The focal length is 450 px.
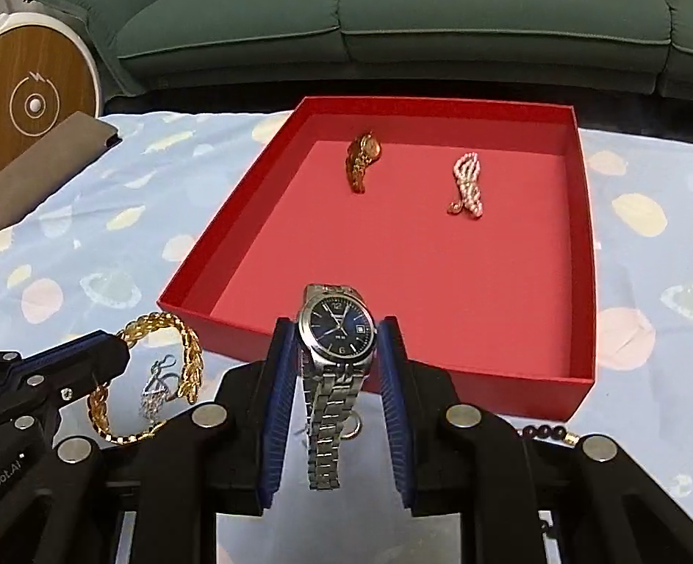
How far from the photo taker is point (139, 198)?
410 mm

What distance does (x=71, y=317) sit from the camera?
32.7cm

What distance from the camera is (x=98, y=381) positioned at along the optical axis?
0.159m

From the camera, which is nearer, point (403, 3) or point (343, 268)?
point (343, 268)

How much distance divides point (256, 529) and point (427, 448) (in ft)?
0.578

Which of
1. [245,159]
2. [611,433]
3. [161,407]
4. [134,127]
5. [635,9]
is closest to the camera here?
[611,433]

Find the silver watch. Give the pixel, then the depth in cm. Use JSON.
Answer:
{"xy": [336, 332], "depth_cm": 12.4}

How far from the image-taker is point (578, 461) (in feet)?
0.225

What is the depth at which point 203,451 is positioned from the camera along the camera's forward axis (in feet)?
0.243

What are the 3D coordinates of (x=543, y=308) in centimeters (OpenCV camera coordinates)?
(12.1, 1.9, 26.2)

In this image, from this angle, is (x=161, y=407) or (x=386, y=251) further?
(x=386, y=251)

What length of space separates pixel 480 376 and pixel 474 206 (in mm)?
159

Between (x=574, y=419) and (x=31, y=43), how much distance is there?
4.343 feet

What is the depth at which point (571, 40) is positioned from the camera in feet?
2.262

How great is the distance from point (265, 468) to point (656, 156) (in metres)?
0.402

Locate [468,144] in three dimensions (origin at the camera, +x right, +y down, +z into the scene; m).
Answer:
(0.106, -0.116, 0.368)

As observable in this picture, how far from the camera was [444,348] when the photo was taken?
26.0 cm

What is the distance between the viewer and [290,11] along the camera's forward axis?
862 millimetres
